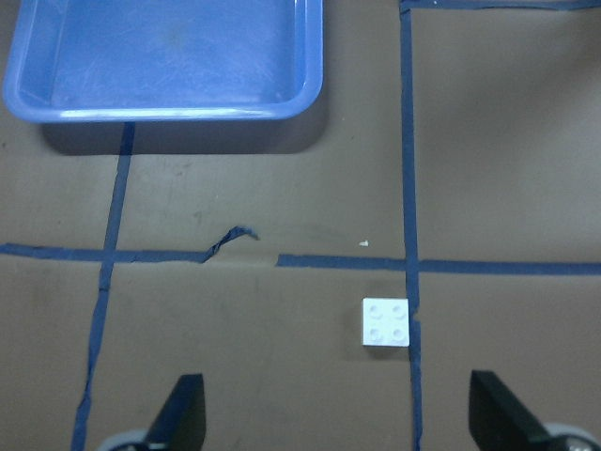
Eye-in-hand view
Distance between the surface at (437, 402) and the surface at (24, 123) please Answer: 40.6cm
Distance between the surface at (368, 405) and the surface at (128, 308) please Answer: 19.2cm
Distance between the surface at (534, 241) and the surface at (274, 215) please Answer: 20.2cm
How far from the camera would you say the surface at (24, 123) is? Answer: 38.0cm
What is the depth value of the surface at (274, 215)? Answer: 34.8cm
